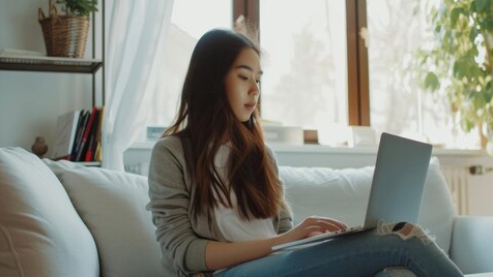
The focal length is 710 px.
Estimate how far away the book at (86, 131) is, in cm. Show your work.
Edges: (96, 107), (79, 161)
True size: about 18.4 cm
Apparent size = sqrt((96 - 79)^2 + (161 - 107)^2) = 57 px
Depth = focal length * true size / apparent size = 710 * 18.4 / 57 = 229.2 cm
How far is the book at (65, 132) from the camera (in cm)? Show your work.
Edges: (71, 111), (58, 158)
True size: about 16.1 cm
Apparent size = sqrt((71 - 58)^2 + (158 - 111)^2) = 49 px
Depth = focal length * true size / apparent size = 710 * 16.1 / 49 = 233.3 cm
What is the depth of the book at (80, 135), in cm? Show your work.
Edges: (86, 110), (72, 161)
True size: about 17.1 cm
Apparent size = sqrt((86 - 72)^2 + (161 - 110)^2) = 53 px
Depth = focal length * true size / apparent size = 710 * 17.1 / 53 = 229.1 cm
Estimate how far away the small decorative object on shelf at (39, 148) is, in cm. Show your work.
Edges: (39, 136), (39, 157)
True size: about 7.2 cm
Apparent size = 157 - 136 = 21 px
Depth = focal length * true size / apparent size = 710 * 7.2 / 21 = 243.4 cm
